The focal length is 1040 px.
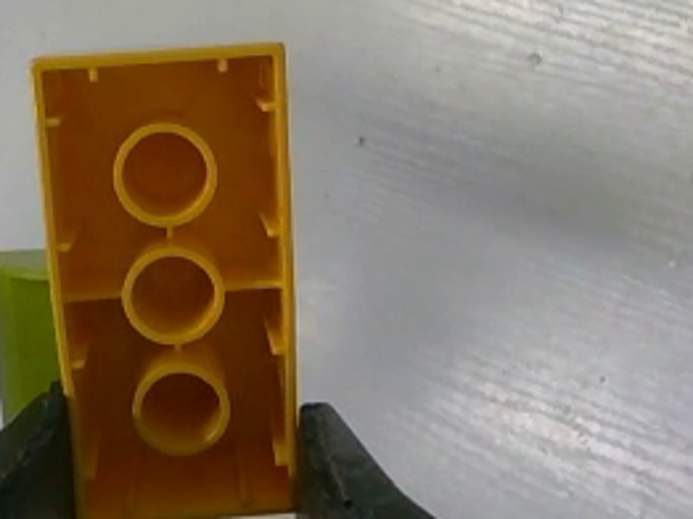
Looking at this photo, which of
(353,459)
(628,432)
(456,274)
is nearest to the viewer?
(353,459)

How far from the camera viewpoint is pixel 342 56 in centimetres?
35.4

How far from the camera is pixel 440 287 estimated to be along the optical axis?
1.098 feet

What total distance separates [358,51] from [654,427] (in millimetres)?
151

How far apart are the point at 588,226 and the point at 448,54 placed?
70mm

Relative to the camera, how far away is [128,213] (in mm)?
133

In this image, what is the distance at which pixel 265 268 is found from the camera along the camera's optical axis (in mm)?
138

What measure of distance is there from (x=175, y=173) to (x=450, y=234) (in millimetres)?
206

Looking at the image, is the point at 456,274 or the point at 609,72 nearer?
the point at 609,72

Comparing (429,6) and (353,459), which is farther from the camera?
(429,6)

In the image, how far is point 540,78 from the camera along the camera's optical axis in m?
0.316

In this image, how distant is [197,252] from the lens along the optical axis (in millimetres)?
131

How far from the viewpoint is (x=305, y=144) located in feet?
1.191

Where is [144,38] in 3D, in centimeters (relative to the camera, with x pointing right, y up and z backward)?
(-8.0, 8.6, -40.4)

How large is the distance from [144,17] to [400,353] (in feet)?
0.557

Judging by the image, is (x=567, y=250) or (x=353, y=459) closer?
(x=353, y=459)

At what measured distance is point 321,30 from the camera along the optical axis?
35.9 cm

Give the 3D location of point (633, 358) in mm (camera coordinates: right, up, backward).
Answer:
(80, -28, -302)

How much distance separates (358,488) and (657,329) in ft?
0.692

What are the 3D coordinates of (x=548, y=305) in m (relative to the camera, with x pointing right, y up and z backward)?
(0.059, -0.014, -0.315)

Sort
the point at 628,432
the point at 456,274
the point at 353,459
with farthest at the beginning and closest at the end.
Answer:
the point at 456,274, the point at 628,432, the point at 353,459

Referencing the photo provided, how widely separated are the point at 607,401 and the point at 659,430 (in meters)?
0.016

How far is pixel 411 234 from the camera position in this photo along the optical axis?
1.116 feet
